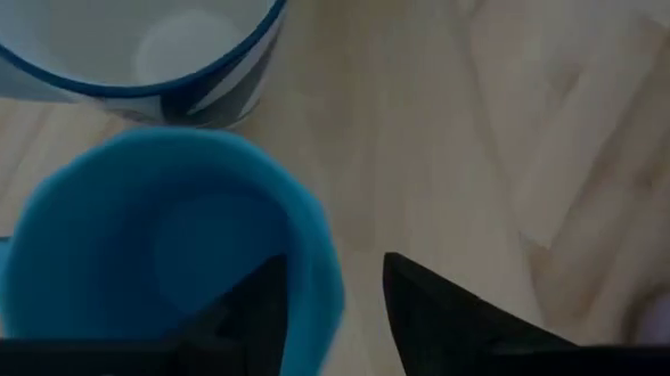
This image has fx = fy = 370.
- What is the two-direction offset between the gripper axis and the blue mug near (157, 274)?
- 3.0 in left, 1.0 in down
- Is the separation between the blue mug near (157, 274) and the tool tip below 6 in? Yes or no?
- yes
